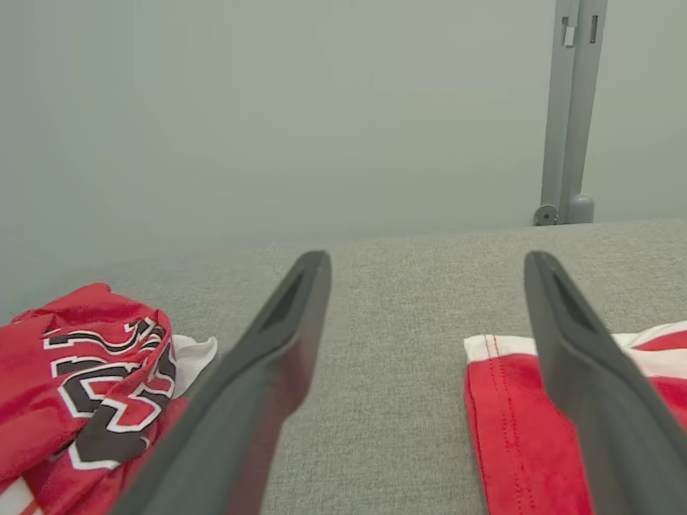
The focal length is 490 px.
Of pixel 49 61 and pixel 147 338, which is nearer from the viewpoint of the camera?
pixel 147 338

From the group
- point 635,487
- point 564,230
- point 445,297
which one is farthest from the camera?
point 564,230

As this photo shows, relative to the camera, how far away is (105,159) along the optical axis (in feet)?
2.329

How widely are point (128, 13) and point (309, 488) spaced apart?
0.601 m

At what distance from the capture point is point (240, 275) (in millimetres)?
395

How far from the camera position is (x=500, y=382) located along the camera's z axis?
9.18 inches

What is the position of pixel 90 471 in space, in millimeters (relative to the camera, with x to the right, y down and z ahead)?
(-96, 82, 203)

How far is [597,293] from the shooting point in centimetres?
30.4

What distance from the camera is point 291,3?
59.0 centimetres

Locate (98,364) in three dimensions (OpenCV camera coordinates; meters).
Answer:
(-0.113, 0.050, 0.246)

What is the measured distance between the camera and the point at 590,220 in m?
0.720

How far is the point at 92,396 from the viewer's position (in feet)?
0.730

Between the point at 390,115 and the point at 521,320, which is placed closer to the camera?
the point at 521,320

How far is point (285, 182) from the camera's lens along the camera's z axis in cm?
71.2

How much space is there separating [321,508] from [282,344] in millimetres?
164

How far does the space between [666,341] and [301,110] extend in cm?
53.1

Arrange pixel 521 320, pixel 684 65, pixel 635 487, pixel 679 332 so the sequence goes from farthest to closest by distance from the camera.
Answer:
pixel 684 65
pixel 521 320
pixel 679 332
pixel 635 487

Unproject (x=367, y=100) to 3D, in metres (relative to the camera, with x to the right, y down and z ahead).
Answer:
(0.033, -0.208, 0.643)

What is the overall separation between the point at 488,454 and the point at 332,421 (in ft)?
0.266

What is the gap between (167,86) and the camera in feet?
2.140

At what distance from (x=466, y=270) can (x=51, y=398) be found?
0.838 feet

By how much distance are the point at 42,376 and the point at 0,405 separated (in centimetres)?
2.3

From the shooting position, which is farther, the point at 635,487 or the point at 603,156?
the point at 603,156
